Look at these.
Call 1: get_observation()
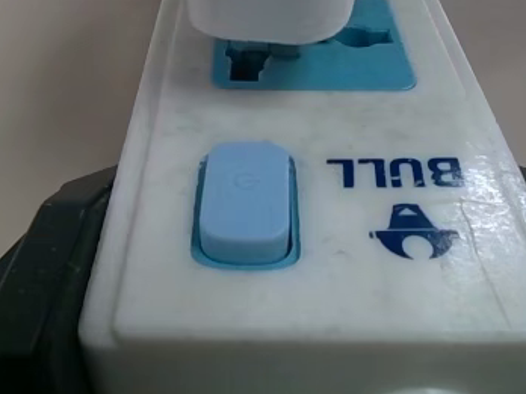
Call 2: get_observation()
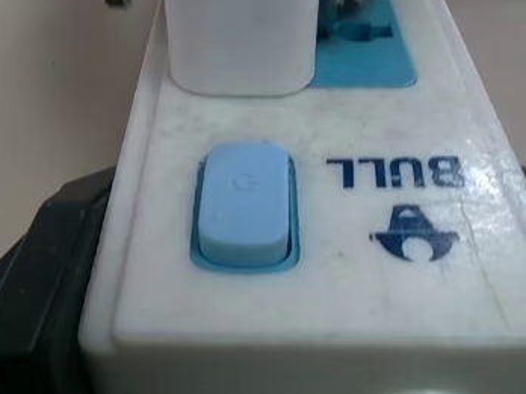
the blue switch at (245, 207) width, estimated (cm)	1.3
